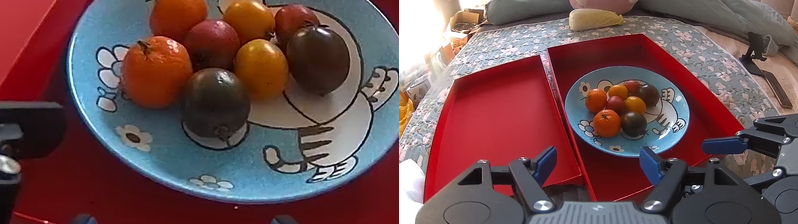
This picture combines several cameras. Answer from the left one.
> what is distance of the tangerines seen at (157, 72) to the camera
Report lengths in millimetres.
268
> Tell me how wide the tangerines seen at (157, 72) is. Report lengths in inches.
1.5
